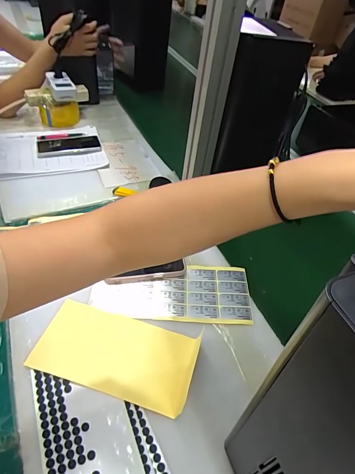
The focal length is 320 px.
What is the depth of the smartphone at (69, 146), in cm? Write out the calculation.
Edges: (37, 148), (100, 143)
Physical size across the line of sight ≈ 17.3 cm
Apparent size = √((100 - 37)² + (148 - 143)²) = 63 px
Depth = focal length × physical size / apparent size = 320 × 17.3 / 63 = 87.9 cm
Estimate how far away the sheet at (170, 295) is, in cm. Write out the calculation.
Edges: (90, 292), (249, 297)
Physical size across the line of sight ≈ 28.3 cm
Apparent size = √((249 - 90)² + (297 - 292)²) = 159 px
Depth = focal length × physical size / apparent size = 320 × 28.3 / 159 = 57.0 cm
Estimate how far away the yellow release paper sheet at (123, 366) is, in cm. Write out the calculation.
Edges: (44, 330), (190, 383)
Physical size across the line of sight ≈ 23.5 cm
Apparent size = √((190 - 44)² + (383 - 330)²) = 155 px
Depth = focal length × physical size / apparent size = 320 × 23.5 / 155 = 48.5 cm
